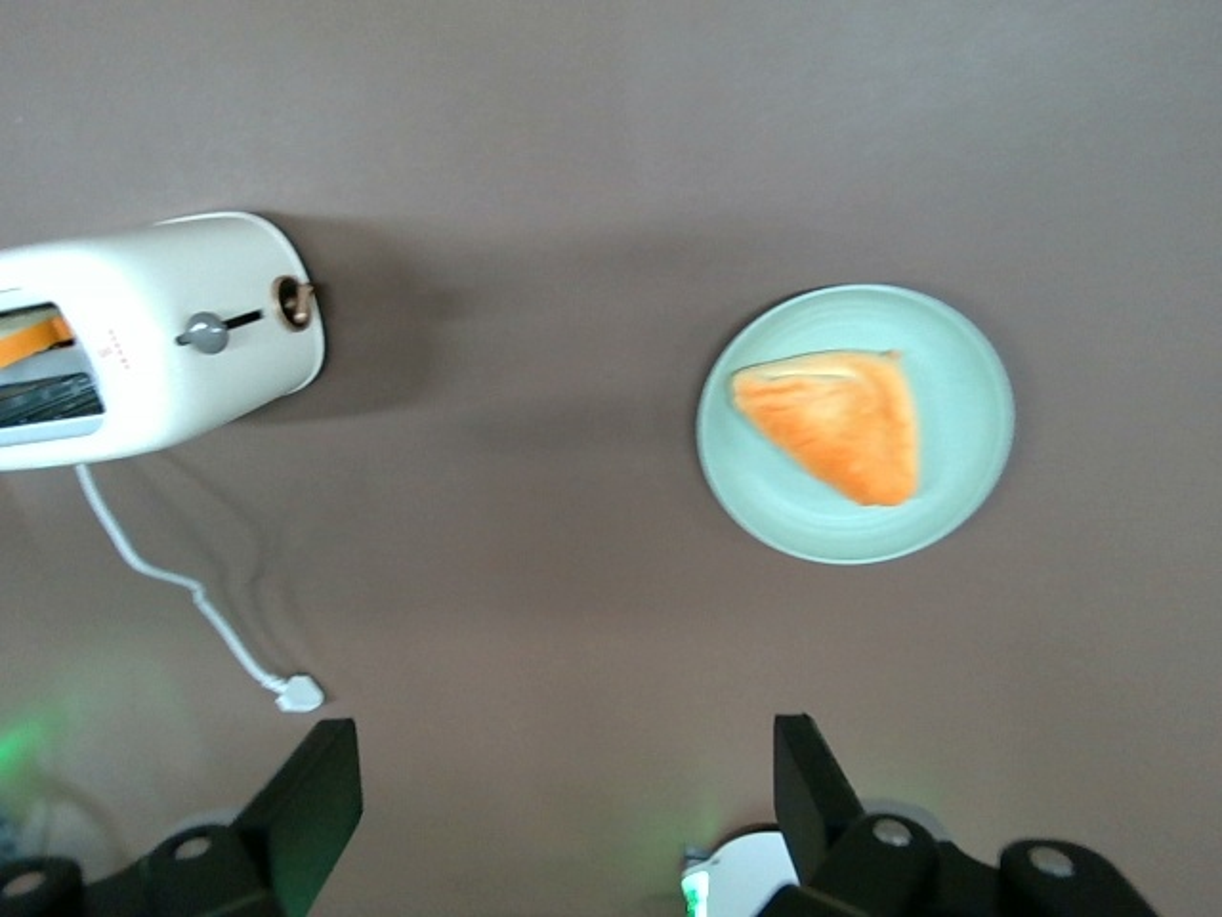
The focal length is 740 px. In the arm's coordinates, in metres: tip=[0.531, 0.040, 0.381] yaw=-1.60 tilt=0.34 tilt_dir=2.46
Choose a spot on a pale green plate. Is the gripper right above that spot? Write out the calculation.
Pale green plate: pixel (764, 516)
Going straight down, the gripper lands at: (724, 322)
Offset right in the picture ≈ 0.034 m
Offset up in the picture ≈ -0.138 m
Picture right, in the arm's axes = (cos(yaw), sin(yaw)) = (cos(-1.60), sin(-1.60)) = (-0.029, -1.000)
Picture up, in the arm's axes = (-sin(yaw), cos(yaw)) = (1.000, -0.029)
Move = offset right · picture right + offset up · picture up = 0.034 · (-0.029, -1.000) + (-0.138) · (1.000, -0.029) = (-0.139, -0.030) m
Goal = tip + move = (0.531, 0.040) + (-0.139, -0.030) = (0.392, 0.010) m
Distance to move = √((-0.139)² + (-0.030)²) = 0.142 m
Lined up (within 0.02 m)? 0.142 ≥ 0.02, so no
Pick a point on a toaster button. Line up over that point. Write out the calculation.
Toaster button: pixel (201, 333)
Going straight down, the gripper lands at: (724, 322)
Offset right in the picture ≈ -0.283 m
Offset up in the picture ≈ 0.019 m
Picture right, in the arm's axes = (cos(yaw), sin(yaw)) = (cos(-1.60), sin(-1.60)) = (-0.029, -1.000)
Picture up, in the arm's axes = (-sin(yaw), cos(yaw)) = (1.000, -0.029)
Move = offset right · picture right + offset up · picture up = -0.283 · (-0.029, -1.000) + 0.019 · (1.000, -0.029) = (0.027, 0.282) m
Goal = tip + move = (0.531, 0.040) + (0.027, 0.282) = (0.558, 0.322) m
Distance to move = √(0.027² + 0.282²) = 0.283 m
Lined up to begin with (within 0.02 m)? 0.283 ≥ 0.02, so no
